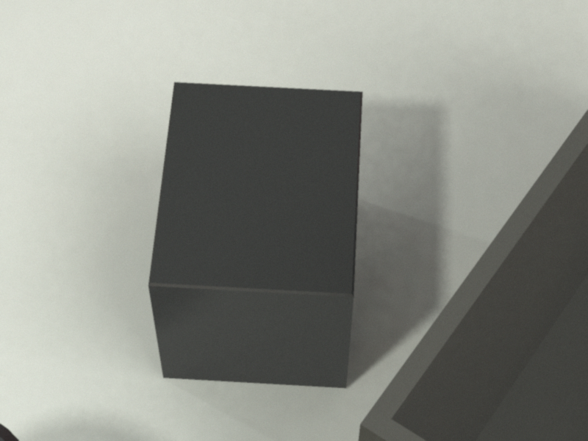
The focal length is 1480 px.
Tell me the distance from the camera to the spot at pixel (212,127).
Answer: 21.8 in
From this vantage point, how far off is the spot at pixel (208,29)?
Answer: 26.6 in
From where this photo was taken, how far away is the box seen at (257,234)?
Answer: 20.9 in
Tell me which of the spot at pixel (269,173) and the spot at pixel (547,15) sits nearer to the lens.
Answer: The spot at pixel (269,173)
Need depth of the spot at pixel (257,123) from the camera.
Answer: 21.9 in
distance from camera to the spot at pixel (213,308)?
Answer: 20.9 in
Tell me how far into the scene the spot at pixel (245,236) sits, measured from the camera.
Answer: 20.8 in
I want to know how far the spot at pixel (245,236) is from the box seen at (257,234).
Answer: 0.2 in
